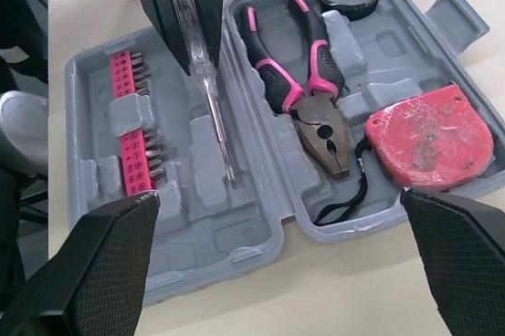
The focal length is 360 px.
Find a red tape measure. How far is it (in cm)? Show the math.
Pixel: (428, 138)
Opposite edges: (381, 165), (482, 119)
Span in the image = √((482 − 381)² + (165 − 119)²) = 111 px
Actual span ≈ 5.7 cm
Depth = focal length × actual span ÷ span in the image = 360 × 5.7 ÷ 111 = 18.5 cm
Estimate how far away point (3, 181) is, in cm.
35.9
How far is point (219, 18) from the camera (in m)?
0.196
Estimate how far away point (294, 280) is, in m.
0.200
